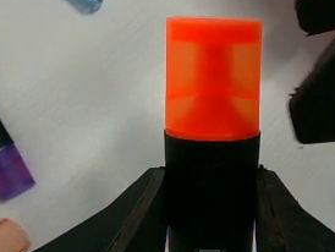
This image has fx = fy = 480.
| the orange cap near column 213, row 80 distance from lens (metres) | 0.126 |
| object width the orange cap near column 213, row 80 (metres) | 0.026 |
